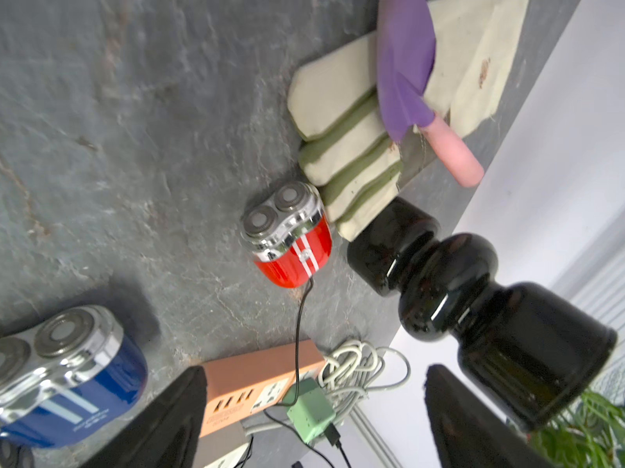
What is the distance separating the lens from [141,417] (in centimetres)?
6.8

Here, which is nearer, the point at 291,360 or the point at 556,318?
the point at 556,318

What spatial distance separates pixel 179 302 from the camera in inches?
6.70

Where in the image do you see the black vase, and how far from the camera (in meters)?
(459, 291), 0.204 meters

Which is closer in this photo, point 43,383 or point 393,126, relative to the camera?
point 43,383

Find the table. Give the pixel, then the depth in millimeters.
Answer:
(74,142), 98 millimeters

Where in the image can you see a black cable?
[299,316]

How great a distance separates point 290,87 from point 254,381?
218 millimetres

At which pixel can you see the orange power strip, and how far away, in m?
(252, 376), 0.233 m

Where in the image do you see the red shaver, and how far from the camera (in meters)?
[288, 239], 0.154 meters

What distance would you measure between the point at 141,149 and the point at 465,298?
0.745ft

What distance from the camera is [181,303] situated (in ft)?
0.564

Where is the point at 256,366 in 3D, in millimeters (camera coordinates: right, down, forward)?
(-51, 115, 244)

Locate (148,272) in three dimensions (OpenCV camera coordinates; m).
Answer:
(-0.091, 0.020, 0.145)

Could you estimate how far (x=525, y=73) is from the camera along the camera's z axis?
32.6 cm

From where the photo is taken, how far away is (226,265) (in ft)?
0.589

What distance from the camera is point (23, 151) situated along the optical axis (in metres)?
0.091

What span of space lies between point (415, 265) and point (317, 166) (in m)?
0.128

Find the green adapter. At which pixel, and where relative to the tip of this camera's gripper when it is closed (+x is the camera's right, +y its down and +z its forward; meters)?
(309, 409), offset (-0.002, 0.119, 0.174)

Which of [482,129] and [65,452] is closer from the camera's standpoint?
[65,452]

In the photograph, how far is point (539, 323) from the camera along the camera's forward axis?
17.8 centimetres

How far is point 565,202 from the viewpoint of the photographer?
1.335 feet

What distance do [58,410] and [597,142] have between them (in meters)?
0.597
